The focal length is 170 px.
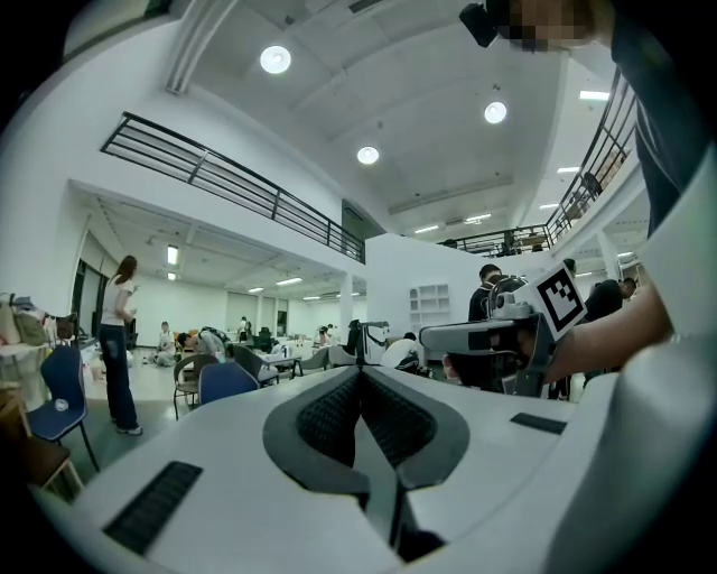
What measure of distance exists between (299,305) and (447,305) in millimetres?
6478

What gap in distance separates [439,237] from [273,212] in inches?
361.17

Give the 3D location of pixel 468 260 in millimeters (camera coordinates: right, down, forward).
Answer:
(2994, -598, 4123)

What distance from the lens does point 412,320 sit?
14.844 feet

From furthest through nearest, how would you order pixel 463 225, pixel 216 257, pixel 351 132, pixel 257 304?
pixel 463 225 → pixel 257 304 → pixel 351 132 → pixel 216 257

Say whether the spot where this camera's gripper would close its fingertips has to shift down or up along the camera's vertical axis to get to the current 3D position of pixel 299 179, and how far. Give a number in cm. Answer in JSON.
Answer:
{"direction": "up", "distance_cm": 286.4}

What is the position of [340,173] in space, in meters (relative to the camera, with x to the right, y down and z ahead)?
(-0.642, -3.732, 5.168)

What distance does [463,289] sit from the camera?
4.020 metres

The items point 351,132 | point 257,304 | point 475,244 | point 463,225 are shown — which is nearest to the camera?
point 351,132

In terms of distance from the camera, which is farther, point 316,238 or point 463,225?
point 463,225

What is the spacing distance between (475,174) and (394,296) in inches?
254.16

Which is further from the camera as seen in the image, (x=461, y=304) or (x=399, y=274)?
(x=399, y=274)

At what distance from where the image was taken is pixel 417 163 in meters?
5.525

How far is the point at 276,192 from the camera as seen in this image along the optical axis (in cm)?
337.7

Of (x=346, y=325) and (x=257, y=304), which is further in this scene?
(x=257, y=304)

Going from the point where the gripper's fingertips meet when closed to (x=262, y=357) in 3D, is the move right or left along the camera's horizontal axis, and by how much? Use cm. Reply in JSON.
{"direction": "left", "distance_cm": 178.8}

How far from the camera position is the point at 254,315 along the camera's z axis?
22.751 feet

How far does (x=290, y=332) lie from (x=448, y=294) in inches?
268.44

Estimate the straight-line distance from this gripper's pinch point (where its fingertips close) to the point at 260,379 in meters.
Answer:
2.435

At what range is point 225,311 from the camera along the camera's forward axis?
20.340 feet

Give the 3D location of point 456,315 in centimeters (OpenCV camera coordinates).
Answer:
(251.1, 85.1, 396.3)

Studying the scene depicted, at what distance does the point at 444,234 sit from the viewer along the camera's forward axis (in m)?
9.296

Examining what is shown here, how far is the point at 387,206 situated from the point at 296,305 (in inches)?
262.18

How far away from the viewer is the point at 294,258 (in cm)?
371.9

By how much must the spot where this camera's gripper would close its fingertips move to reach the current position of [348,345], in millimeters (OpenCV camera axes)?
(-208, 1227, 3180)

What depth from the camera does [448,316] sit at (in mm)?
4048

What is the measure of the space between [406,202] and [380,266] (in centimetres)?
442.8
